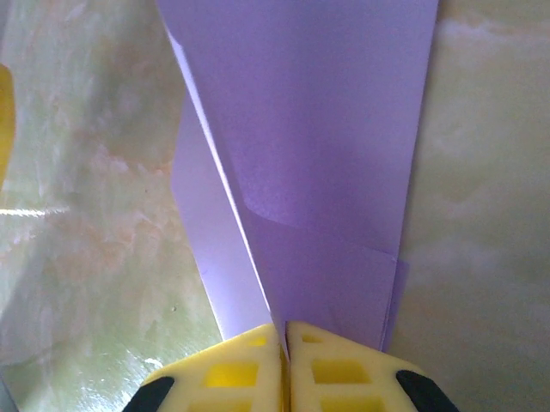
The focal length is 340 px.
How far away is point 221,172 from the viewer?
0.122 m

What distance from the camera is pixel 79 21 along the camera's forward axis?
8.25 inches

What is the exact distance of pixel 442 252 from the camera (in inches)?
3.08

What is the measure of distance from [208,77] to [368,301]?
0.102m

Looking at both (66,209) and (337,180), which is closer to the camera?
(337,180)

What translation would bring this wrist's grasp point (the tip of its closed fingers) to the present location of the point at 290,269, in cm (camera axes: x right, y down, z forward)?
(0.2, -1.8, 0.8)

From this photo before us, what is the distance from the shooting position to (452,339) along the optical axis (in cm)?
7.6

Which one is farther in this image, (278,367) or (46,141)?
(46,141)

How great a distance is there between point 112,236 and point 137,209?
0.088 ft

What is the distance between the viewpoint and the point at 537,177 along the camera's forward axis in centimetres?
6.8

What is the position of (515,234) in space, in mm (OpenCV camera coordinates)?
(50, 6, 70)

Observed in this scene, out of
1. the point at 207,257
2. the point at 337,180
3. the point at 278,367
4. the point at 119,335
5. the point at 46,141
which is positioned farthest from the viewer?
the point at 46,141

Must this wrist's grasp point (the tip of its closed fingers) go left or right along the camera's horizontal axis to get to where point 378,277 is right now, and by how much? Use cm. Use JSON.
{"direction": "right", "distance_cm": 2.4}

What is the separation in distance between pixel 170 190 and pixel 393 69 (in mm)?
98

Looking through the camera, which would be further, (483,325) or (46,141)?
(46,141)

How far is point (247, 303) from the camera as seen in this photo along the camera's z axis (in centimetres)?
11.2

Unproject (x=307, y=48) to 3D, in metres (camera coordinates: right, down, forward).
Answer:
(0.009, -0.048, 0.101)

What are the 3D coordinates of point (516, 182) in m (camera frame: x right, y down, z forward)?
(0.051, -0.005, 0.070)

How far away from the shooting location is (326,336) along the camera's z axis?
80mm

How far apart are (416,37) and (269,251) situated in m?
0.072

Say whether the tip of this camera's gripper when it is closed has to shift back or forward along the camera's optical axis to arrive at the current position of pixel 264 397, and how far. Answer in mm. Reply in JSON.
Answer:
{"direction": "back", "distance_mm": 36}

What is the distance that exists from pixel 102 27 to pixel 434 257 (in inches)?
8.29

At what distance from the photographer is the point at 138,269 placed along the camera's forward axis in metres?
0.153

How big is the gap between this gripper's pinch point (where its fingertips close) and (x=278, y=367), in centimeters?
2.6

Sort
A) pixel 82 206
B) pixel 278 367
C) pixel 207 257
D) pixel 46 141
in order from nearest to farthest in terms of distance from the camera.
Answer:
pixel 278 367, pixel 207 257, pixel 82 206, pixel 46 141

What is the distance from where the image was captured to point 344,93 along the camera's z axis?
0.302ft

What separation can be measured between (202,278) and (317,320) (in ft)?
0.169
